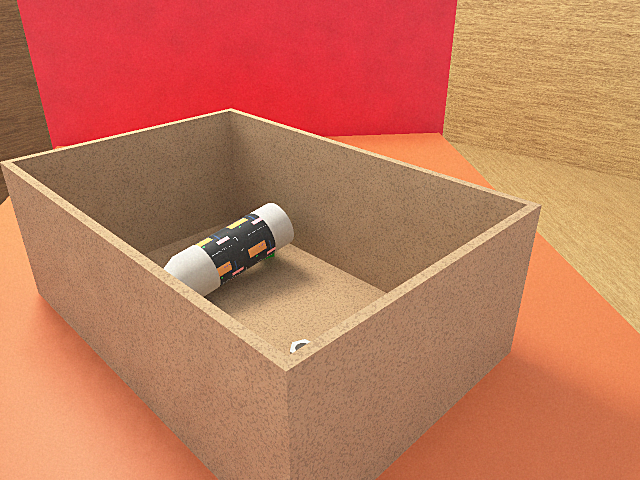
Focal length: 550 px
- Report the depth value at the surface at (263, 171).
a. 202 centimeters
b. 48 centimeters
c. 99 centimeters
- c. 99 centimeters
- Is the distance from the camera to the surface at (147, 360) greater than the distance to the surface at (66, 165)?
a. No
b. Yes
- a. No
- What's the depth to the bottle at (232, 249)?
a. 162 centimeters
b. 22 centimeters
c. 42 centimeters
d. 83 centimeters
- d. 83 centimeters
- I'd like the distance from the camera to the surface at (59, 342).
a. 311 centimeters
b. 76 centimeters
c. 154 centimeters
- b. 76 centimeters
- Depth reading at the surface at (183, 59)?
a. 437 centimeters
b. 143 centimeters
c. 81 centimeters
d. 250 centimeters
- b. 143 centimeters
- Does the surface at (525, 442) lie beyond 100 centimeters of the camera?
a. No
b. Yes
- a. No
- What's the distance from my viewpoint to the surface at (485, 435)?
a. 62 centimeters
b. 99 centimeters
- a. 62 centimeters
